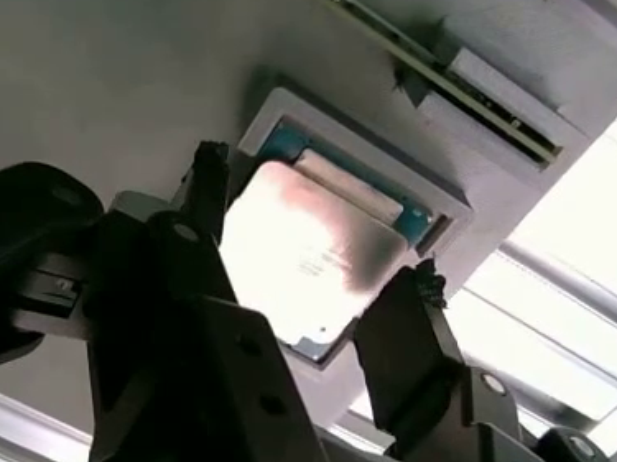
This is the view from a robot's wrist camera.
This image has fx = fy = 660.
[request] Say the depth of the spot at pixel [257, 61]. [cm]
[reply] approximately 15.8 centimetres
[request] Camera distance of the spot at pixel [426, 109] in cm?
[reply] approximately 14.0 centimetres
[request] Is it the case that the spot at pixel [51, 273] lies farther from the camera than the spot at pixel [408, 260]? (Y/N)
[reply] N
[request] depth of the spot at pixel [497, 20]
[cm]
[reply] approximately 15.5 centimetres
